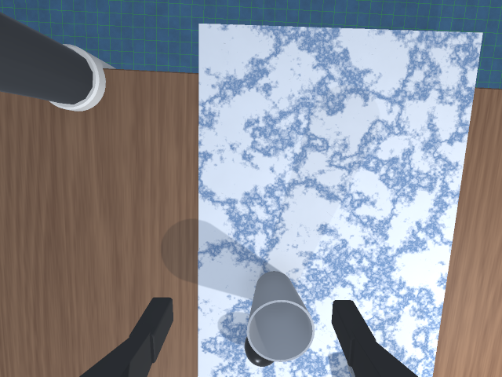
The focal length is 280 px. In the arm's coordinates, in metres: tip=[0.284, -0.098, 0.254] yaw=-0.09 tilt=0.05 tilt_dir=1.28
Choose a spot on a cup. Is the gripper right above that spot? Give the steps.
Cup: at (278, 320)
Where the gripper would land: (251, 199)
Gap right in the image ~ 0.043 m
Gap up in the image ~ -0.183 m
Image right, in the arm's axes = (cos(yaw), sin(yaw)) = (cos(-0.09), sin(-0.09)) = (0.996, -0.090)
Image up, in the arm's axes = (-sin(yaw), cos(yaw)) = (0.090, 0.996)
Move = gap right * image right + gap up * image up = 0.043 * (0.996, -0.090) + (-0.183) * (0.090, 0.996) = (0.026, -0.186) m
New position = tip + move = (0.284, -0.098) + (0.026, -0.186) = (0.310, -0.284) m
Length of the move = sqrt(0.026**2 + (-0.186)**2) = 0.188 m
Lined up (within 0.02 m)? 0.188 >= 0.02, so no
